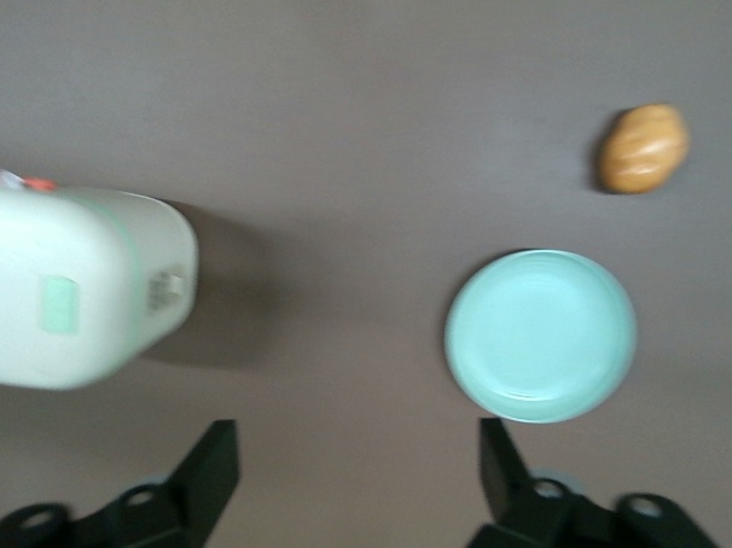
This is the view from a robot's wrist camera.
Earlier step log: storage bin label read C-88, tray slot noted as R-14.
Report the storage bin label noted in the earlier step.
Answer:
C-88
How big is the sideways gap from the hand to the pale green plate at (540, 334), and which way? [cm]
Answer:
My estimate is 17.5cm right.
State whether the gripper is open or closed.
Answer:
The gripper is open.
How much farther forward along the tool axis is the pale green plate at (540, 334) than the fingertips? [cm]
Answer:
Looks like 36.2cm.
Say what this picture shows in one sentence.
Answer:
A black gripper is over a grey-brown surface holding a mint-green plate, a golden-brown object like a bread roll or potato, and a rounded white appliance.
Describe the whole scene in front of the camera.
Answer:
A round mint-green plate sits on a plain grey-brown surface, with a shiny golden-brown object that looks like a bread roll or potato above it to the right. On the left, a rounded white appliance with pale green accents and a small orange-red part is cut off by the edge of the photo. Two black gripper fingers reach in from the bottom, and the picture is slightly blurry.
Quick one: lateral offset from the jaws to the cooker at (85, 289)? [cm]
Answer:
Best guess: 22.8cm left.
